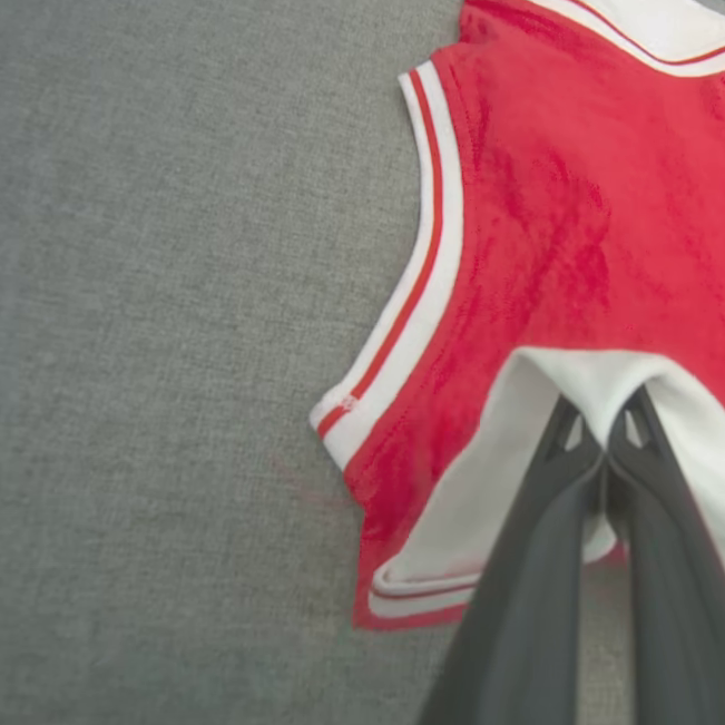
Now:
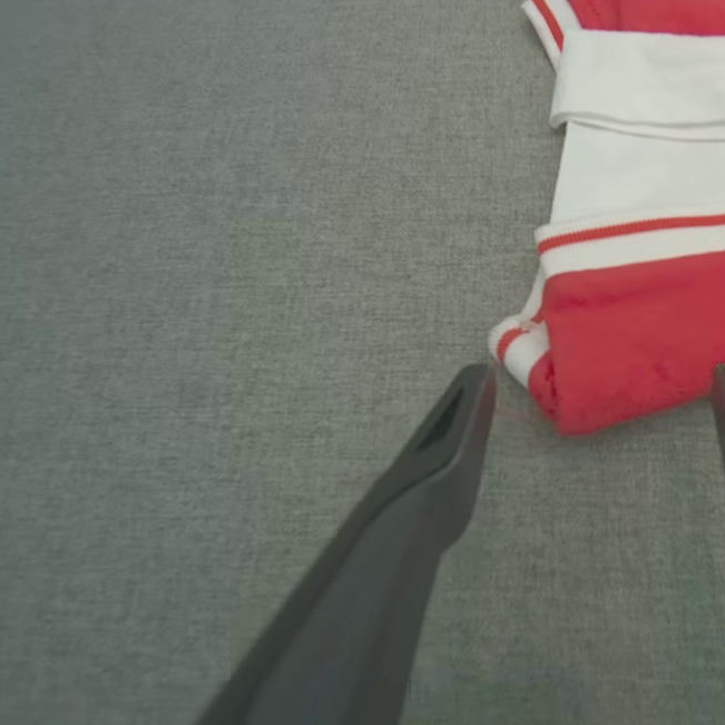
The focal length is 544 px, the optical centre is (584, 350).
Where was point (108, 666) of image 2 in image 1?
out of view
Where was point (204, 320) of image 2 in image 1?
[2, 331]
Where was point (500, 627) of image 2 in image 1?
[274, 653]
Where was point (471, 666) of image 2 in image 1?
[243, 685]
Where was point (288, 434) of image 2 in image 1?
[87, 465]
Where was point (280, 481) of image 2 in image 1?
[72, 510]
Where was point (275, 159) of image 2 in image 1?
[106, 165]
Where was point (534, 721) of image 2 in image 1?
out of view
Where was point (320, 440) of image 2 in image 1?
[120, 475]
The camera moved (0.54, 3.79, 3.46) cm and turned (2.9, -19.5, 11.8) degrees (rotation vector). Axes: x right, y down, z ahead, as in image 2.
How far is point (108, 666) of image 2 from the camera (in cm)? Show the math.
Match in image 1: out of view, so can't triangulate
Depth ≈ 11.6 cm
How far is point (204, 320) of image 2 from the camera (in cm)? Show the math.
Match in image 1: (2, 331)
Lens distortion: too large to triangulate
Depth ≈ 14.6 cm
